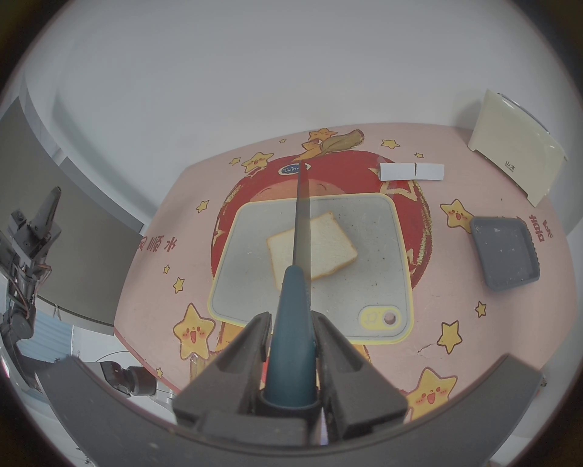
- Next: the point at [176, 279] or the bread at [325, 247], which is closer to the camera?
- The bread at [325, 247]
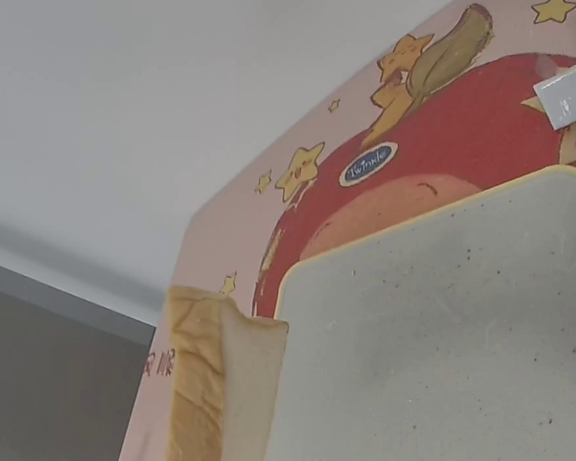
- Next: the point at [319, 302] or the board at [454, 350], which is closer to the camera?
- The board at [454, 350]
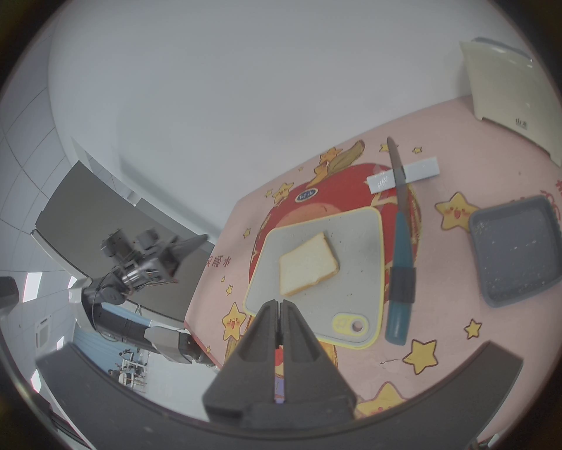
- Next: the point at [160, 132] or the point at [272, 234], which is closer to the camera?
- The point at [272, 234]
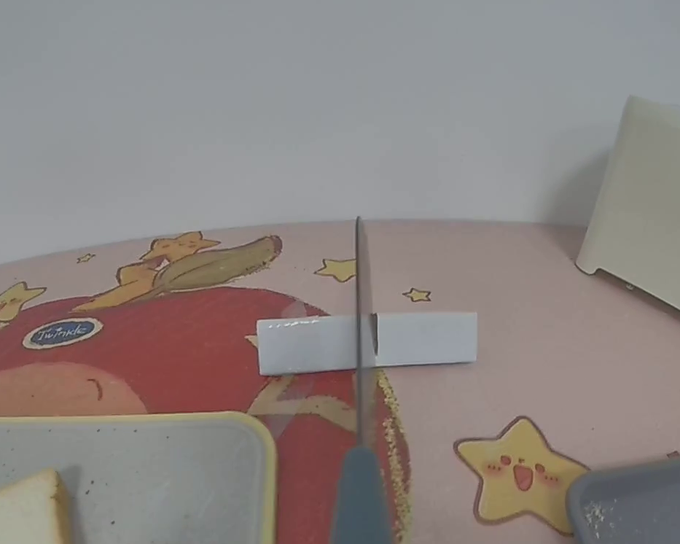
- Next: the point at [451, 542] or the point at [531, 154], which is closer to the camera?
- The point at [451, 542]
